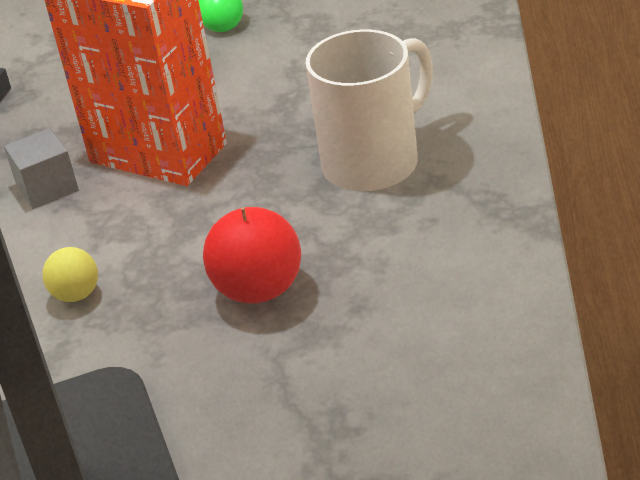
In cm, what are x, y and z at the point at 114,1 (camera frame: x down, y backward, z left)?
(-17.4, -103.1, 15.0)

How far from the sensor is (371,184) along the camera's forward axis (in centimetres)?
108.5

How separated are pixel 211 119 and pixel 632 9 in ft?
5.301

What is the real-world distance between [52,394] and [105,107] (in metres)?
0.384

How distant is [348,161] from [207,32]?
29.2cm

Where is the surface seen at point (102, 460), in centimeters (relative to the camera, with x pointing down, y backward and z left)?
(13.9, -89.2, 13.7)

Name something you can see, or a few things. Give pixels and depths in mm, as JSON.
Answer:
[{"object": "ball", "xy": [70, 274], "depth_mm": 1004}]

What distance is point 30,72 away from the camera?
1.286 meters

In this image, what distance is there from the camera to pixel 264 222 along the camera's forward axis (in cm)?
97.4

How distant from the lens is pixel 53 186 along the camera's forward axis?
1.121 metres

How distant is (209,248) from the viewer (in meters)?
0.978

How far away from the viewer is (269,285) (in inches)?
38.26

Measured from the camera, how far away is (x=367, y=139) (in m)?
1.058

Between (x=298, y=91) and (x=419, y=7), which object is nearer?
(x=298, y=91)

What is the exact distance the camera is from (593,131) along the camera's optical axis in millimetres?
2300

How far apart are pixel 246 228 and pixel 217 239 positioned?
0.022 m

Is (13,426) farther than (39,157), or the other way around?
(39,157)

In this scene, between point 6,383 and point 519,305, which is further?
point 519,305
